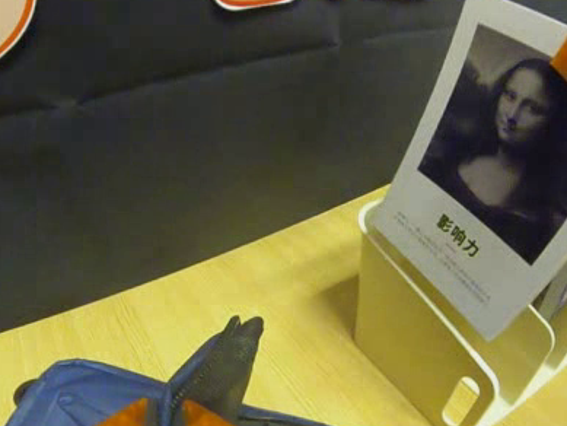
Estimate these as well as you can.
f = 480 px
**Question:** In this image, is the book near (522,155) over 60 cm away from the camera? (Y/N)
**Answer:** N

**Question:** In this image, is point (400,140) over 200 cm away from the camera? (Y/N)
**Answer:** N

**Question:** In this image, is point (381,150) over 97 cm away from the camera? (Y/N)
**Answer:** N

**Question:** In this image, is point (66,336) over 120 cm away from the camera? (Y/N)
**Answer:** N

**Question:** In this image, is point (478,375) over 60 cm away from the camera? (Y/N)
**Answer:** N

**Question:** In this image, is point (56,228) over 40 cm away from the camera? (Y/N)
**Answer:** Y

